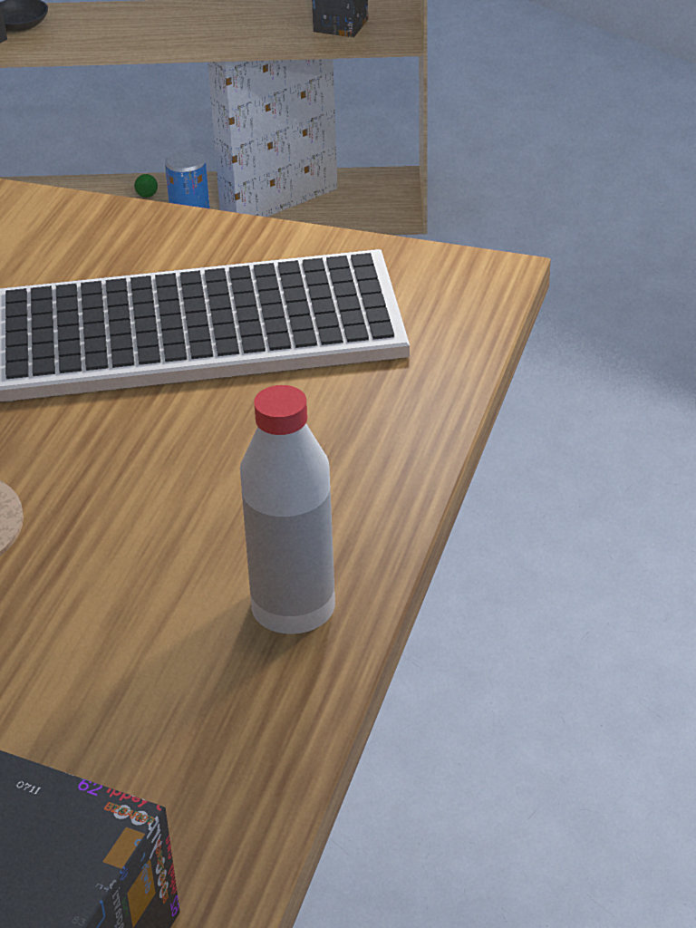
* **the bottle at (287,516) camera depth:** 1.05 metres
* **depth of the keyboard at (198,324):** 1.34 metres
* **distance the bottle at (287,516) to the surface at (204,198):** 1.98 metres
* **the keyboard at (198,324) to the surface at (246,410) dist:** 0.09 metres
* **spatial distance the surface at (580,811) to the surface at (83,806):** 1.23 metres
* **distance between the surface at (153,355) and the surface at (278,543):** 0.29 metres
